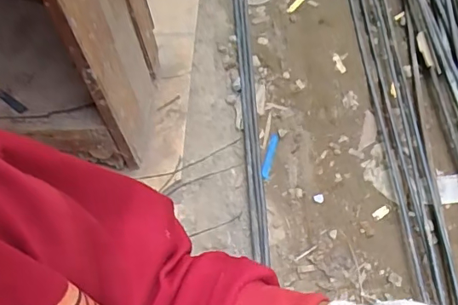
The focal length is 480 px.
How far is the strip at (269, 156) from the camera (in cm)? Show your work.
Opposite edges: (275, 132), (263, 180)
Real size ≈ 8.9 cm
Apparent size = √((275 - 263)² + (180 - 132)²) = 49 px
Depth = focal length · real size / apparent size = 480 · 8.9 / 49 = 87.2 cm
